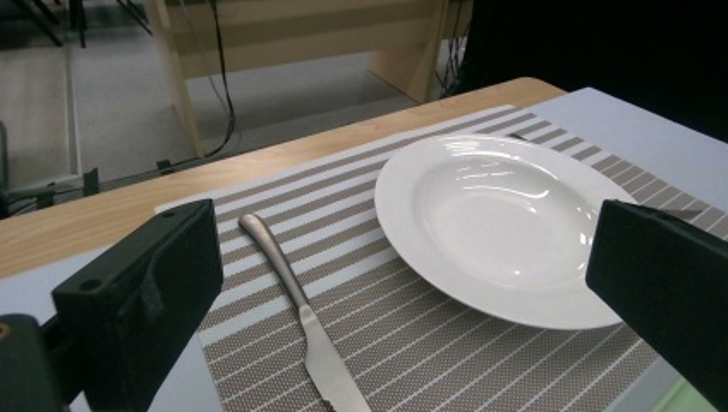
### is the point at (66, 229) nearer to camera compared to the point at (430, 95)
Yes

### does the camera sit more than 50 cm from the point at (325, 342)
No

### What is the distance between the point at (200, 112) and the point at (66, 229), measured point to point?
176.1 cm

